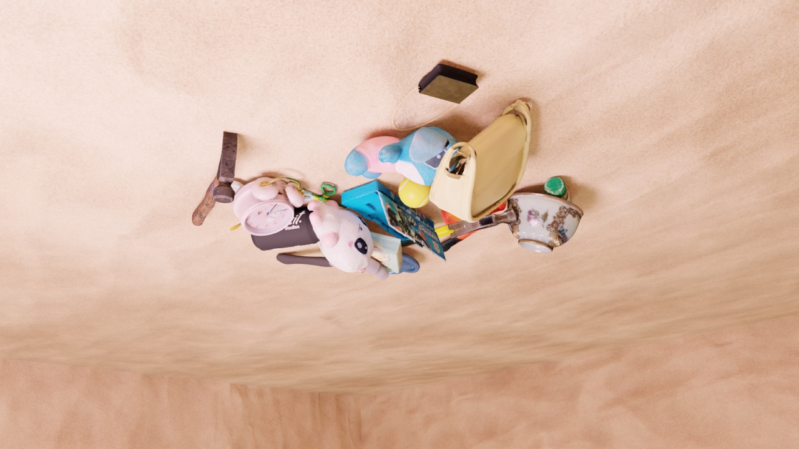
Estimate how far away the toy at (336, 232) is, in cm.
116.0
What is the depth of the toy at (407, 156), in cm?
98.4
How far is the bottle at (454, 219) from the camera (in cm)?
121.1
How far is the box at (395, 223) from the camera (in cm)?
120.7
